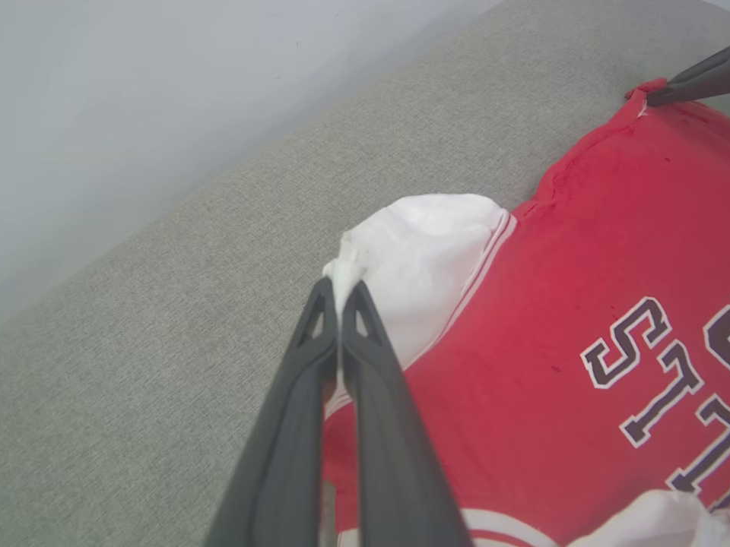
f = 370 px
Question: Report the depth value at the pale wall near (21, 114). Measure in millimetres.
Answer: That's 313 millimetres.

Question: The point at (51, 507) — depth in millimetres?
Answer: 198 millimetres.

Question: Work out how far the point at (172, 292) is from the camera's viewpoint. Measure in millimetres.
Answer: Somewhere near 261 millimetres.

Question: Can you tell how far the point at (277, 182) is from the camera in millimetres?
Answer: Roughly 312 millimetres from the viewpoint.

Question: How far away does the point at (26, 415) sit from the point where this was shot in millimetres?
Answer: Estimated at 227 millimetres.

